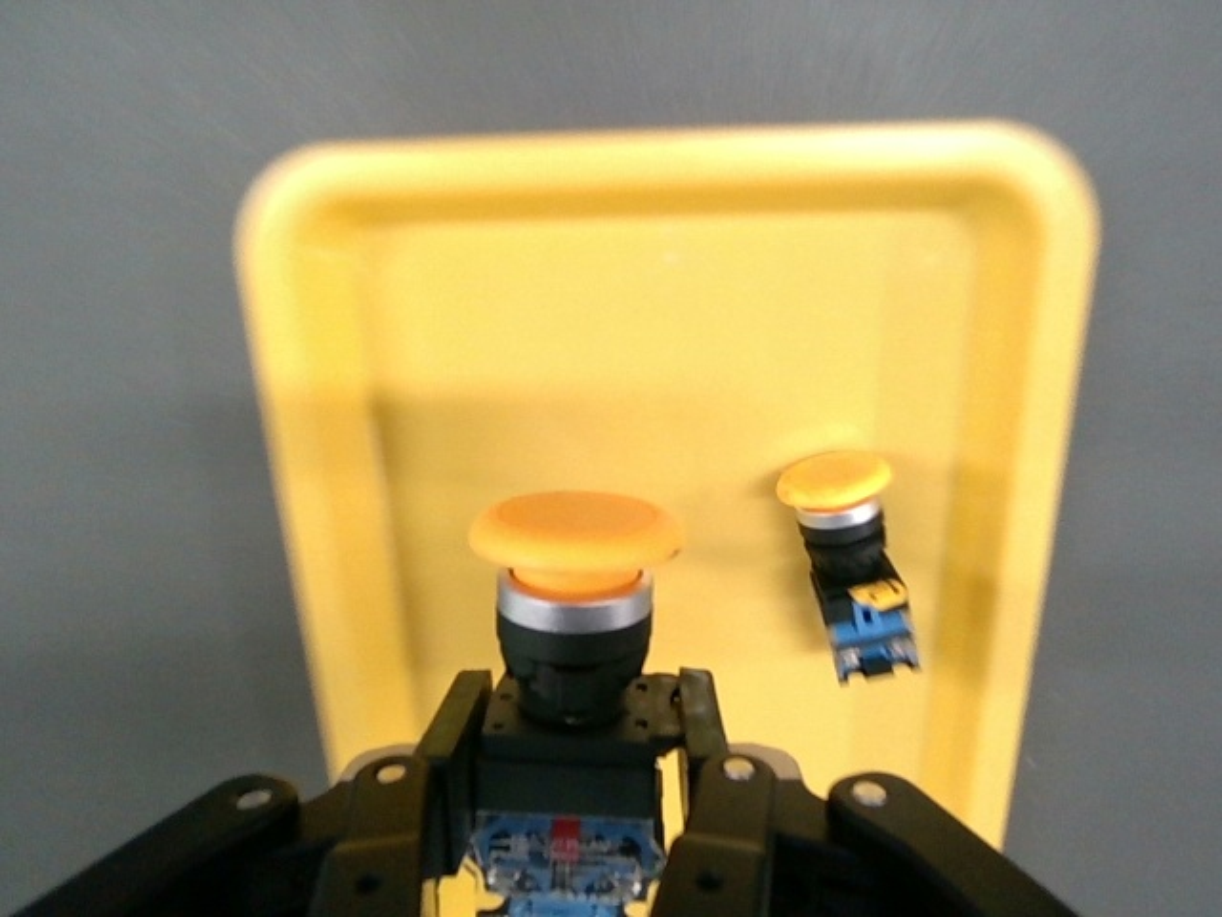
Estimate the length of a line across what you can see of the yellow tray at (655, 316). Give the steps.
Physical size ≈ 26.8 cm
Opposite edges: (264, 404), (1055, 489)
Size in the image = √((1055 − 264)² + (489 − 404)²) = 796 px
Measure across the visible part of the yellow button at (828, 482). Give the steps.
Physical size ≈ 3.8 cm
Opposite edges: (778, 492), (890, 470)
Size in the image = √((890 − 778)² + (492 − 470)²) = 114 px
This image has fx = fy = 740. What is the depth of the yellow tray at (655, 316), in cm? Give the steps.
Depth = focal length × physical size ÷ size in the image = 740 × 26.8 ÷ 796 = 24.9 cm
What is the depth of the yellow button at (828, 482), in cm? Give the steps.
Depth = focal length × physical size ÷ size in the image = 740 × 3.8 ÷ 114 = 24.7 cm
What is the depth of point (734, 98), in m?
0.241
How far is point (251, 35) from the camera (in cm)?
24.7
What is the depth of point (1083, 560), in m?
0.279
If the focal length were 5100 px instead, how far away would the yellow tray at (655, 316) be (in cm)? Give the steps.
Depth = focal length × physical size ÷ size in the image = 5100 × 26.8 ÷ 796 = 171.7 cm
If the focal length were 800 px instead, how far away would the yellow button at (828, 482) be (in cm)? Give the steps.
Depth = focal length × physical size ÷ size in the image = 800 × 3.8 ÷ 114 = 26.7 cm
